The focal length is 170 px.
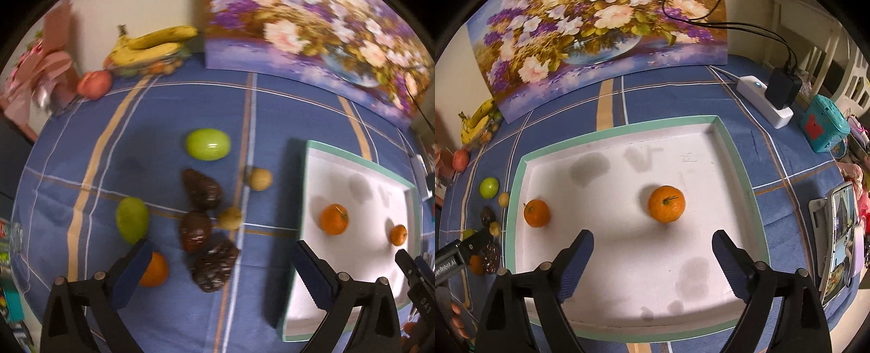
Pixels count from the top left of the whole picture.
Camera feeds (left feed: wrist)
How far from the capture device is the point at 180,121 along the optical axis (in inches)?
8.78

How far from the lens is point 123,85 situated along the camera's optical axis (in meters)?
0.28

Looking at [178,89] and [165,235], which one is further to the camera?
[178,89]

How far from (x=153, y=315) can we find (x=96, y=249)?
0.359 feet

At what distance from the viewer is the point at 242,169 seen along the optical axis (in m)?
0.20

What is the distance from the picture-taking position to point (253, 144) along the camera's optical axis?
0.679 ft

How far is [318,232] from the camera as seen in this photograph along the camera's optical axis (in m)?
0.17

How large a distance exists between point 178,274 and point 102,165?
0.19 metres

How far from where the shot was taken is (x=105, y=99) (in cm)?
26.7

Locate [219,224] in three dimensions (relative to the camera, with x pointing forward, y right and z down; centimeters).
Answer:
(16.6, 0.0, 3.4)

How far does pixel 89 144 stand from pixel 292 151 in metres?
0.33

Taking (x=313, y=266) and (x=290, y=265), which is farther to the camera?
(x=290, y=265)

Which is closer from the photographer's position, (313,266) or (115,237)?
(313,266)

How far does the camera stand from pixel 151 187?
0.19 m

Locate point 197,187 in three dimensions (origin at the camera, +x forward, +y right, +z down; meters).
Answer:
(0.167, -0.023, -0.003)

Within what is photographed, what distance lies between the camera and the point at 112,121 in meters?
0.23

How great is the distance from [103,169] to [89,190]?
3.9 cm
